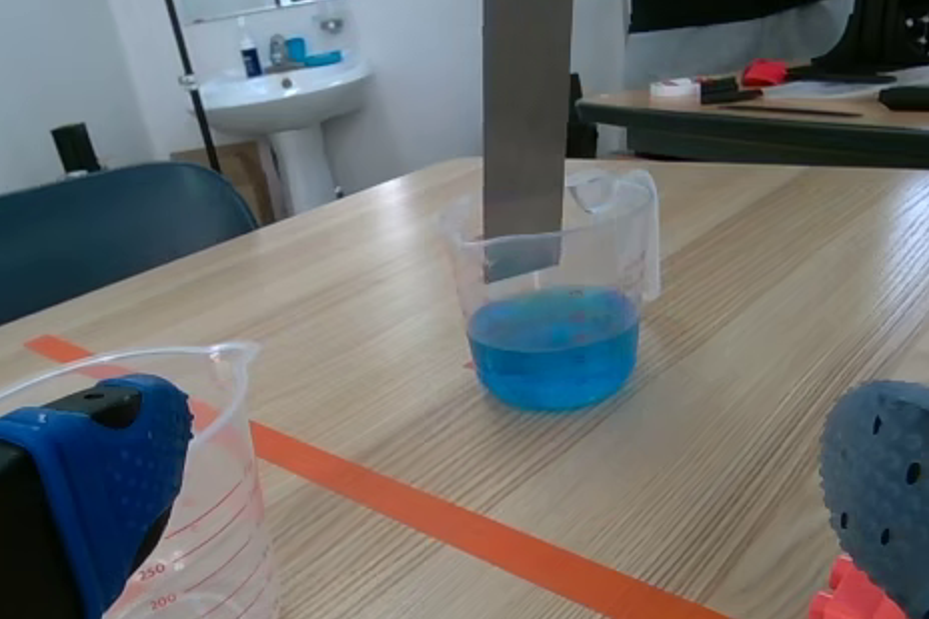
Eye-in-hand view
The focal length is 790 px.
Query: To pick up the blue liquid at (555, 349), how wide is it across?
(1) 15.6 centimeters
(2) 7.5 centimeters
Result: 2
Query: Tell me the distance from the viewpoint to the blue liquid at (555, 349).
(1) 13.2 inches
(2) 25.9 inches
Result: 1
